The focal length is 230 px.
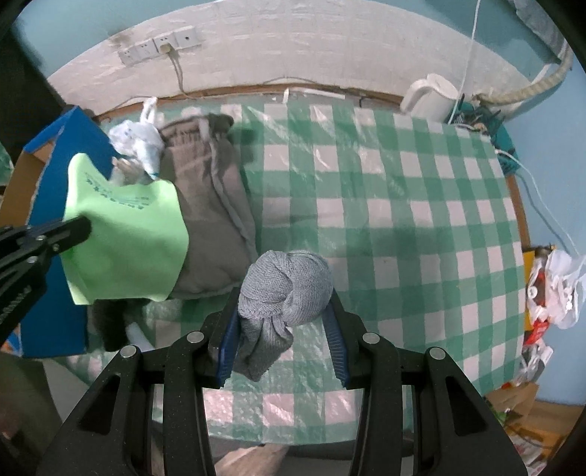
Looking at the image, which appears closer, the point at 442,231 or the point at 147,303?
the point at 147,303

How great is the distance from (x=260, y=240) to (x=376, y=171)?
165 millimetres

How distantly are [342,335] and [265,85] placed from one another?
91.9 cm

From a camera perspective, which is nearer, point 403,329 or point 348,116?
point 403,329

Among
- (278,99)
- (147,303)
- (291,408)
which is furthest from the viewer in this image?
(278,99)

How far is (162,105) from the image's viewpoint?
0.762 m

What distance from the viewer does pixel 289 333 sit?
0.327 feet

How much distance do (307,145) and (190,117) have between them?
5.65 inches

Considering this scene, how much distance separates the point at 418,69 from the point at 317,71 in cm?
38.1

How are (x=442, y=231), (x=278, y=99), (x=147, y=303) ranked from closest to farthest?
(x=147, y=303), (x=442, y=231), (x=278, y=99)

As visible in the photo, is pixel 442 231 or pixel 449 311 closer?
pixel 449 311

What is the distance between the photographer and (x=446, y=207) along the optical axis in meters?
0.259

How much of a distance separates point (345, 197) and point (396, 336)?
16.9cm

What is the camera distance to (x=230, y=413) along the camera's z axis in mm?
177

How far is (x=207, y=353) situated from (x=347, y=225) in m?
0.211

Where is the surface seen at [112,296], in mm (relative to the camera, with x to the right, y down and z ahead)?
(-155, 51, 150)

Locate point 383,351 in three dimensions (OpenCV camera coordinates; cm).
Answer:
(3.2, 4.0, 6.9)

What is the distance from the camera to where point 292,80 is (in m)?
0.718

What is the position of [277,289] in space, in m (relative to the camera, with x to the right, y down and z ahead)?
(-0.006, 0.022, 0.097)

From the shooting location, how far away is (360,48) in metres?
0.548

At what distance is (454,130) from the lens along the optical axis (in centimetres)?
27.0

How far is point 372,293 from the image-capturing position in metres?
0.234

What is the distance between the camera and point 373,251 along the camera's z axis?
246 millimetres
